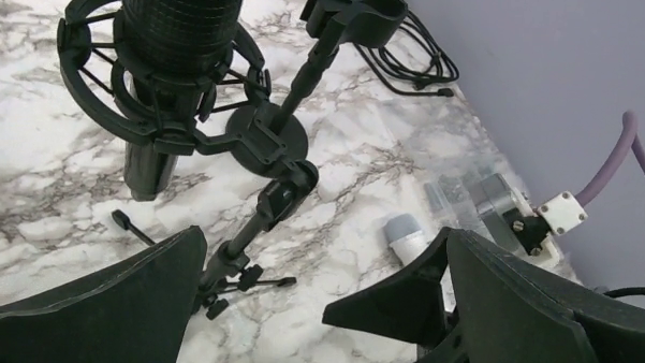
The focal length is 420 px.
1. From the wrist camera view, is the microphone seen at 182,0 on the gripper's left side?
Yes.
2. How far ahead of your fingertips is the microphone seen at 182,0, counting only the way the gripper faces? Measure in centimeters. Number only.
6.9
